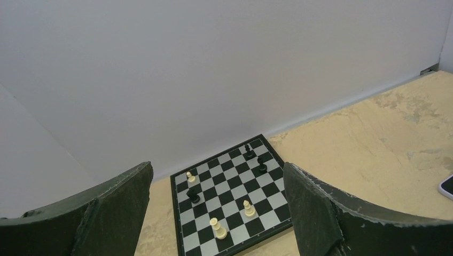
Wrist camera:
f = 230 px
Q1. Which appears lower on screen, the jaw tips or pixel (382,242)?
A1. Pixel (382,242).

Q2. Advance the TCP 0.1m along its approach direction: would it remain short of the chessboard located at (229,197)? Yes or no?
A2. Yes.

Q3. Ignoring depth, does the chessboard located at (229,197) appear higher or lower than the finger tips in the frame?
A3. Lower.

